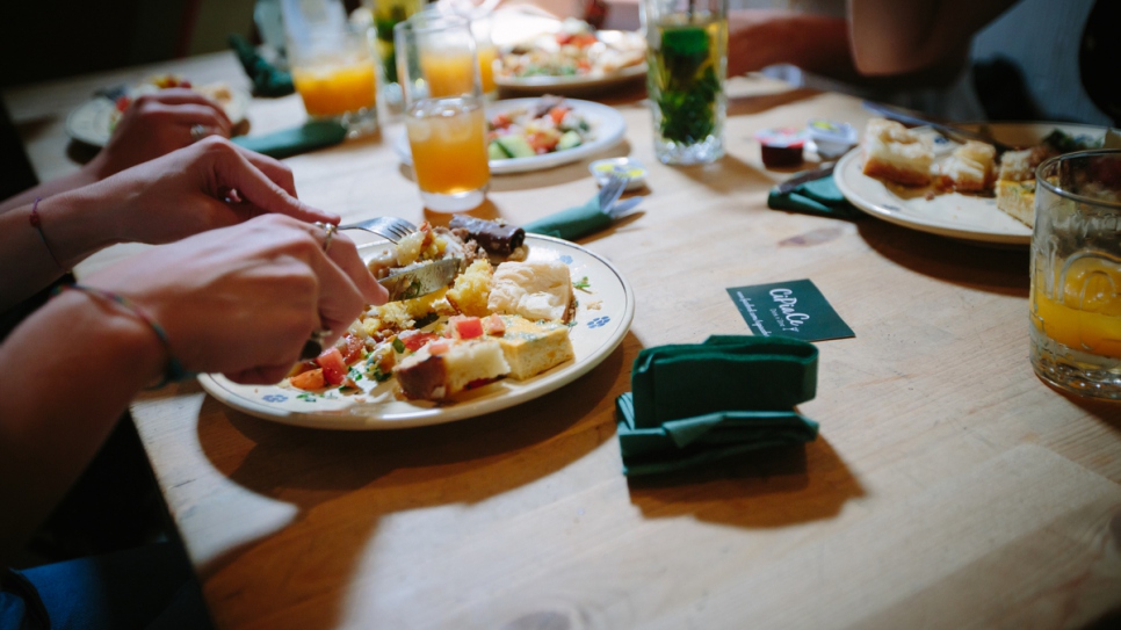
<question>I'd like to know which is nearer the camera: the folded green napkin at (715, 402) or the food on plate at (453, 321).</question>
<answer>the folded green napkin</answer>
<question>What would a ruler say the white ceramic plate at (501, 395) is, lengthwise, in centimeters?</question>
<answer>23.0 cm</answer>
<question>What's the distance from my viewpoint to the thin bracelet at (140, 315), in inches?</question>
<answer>16.0 in</answer>
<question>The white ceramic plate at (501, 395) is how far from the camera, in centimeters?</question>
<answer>48.0 cm</answer>
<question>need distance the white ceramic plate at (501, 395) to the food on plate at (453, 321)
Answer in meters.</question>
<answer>0.077 m</answer>
